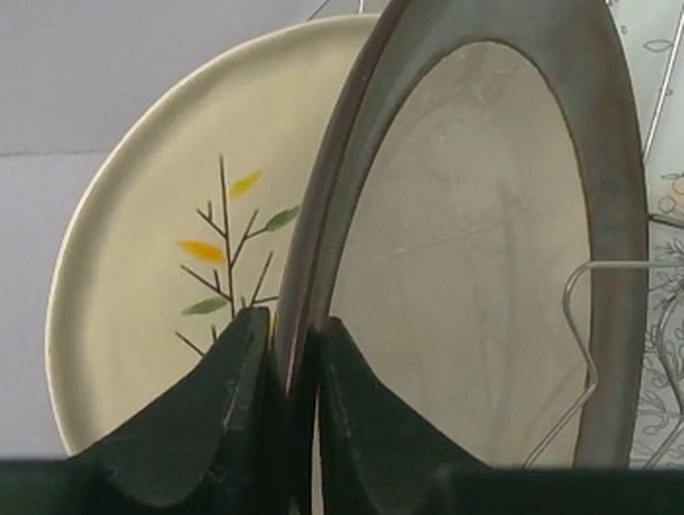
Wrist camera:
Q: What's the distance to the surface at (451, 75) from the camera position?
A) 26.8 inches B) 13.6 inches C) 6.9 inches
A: C
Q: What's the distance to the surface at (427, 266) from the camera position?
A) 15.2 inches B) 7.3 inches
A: B
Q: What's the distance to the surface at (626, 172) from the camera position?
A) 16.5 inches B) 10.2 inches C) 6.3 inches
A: B
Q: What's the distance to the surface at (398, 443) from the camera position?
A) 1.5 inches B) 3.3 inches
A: B
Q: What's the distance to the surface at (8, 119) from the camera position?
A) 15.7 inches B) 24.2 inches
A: A
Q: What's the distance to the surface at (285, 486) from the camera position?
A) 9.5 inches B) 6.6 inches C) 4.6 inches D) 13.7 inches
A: C
